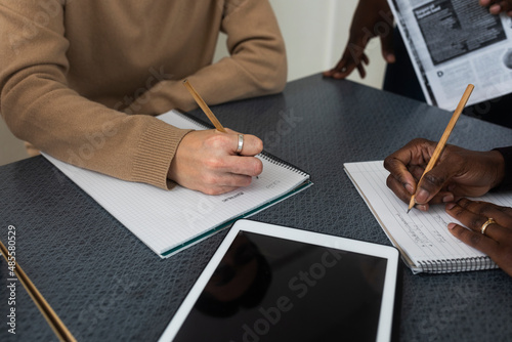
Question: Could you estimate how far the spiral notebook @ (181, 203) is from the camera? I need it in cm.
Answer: 58.3 cm

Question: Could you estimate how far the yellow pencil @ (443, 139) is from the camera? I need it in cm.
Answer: 56.6 cm

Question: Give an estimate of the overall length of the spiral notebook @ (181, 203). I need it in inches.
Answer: 10.9 in

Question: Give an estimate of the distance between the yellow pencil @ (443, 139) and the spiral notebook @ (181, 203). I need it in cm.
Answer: 29.3 cm

